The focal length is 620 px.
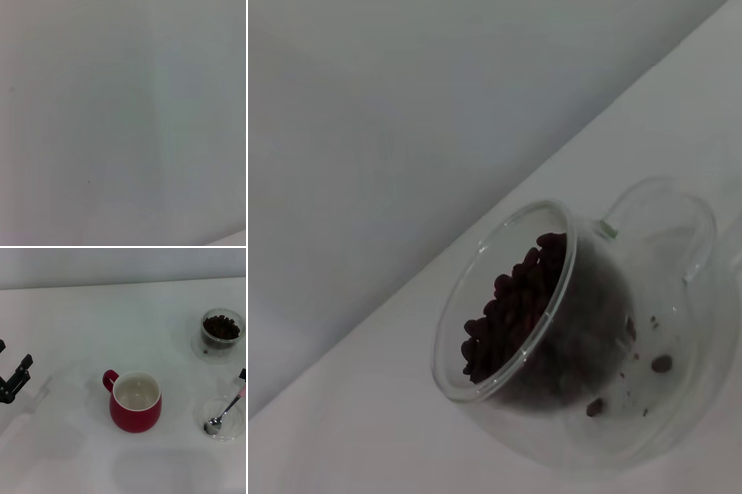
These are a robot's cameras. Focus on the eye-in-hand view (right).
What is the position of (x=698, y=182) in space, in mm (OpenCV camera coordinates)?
(94, -30, 290)

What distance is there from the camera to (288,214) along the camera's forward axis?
0.519m

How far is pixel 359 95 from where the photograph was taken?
0.441 metres

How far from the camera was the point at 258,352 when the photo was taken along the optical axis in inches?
25.60

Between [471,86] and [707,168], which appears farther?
[471,86]

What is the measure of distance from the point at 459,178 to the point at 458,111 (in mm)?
59

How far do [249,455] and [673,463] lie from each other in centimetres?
55.9

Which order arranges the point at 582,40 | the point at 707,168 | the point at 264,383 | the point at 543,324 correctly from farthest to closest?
the point at 264,383 → the point at 582,40 → the point at 707,168 → the point at 543,324

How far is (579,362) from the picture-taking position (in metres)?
0.213

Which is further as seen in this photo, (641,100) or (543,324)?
(641,100)

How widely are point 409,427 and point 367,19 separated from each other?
0.861ft

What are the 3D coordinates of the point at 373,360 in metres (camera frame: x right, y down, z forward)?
(-0.100, 0.093, 0.509)

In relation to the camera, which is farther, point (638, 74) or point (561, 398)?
point (638, 74)

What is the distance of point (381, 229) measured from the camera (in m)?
0.528

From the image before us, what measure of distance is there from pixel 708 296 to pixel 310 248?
1.269 ft

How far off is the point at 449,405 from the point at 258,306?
31.1cm

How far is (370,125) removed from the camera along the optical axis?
45.7cm

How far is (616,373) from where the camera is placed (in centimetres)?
23.0

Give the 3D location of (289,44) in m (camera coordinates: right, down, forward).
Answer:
(-0.136, -0.134, 0.417)

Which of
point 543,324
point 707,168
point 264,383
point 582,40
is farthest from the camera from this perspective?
point 264,383

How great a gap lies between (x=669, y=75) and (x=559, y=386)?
8.88 inches

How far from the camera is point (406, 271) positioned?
56.0 centimetres

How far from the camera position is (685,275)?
0.259m
